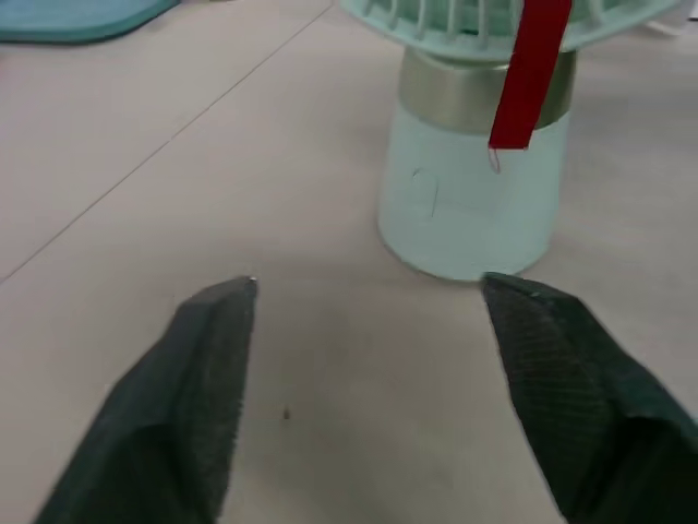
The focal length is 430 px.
The distance between the lens and the point at column 301, row 28 is 37.3 cm.
Looking at the point at column 216, row 309 and the point at column 83, row 30, what sits nearer the lens is the point at column 216, row 309.
The point at column 116, row 21 is at a depth of 38.1 cm.
In camera coordinates, the point at column 645, row 47 has a depth of 32.1 cm.
In this image, the depth of the point at column 373, row 264 is roughly 19.0 cm.
In camera coordinates, the point at column 581, row 40 has a depth of 10.6 cm.
A straight line from the point at column 581, row 40 to the point at column 373, row 264 would be 11.2 cm long.
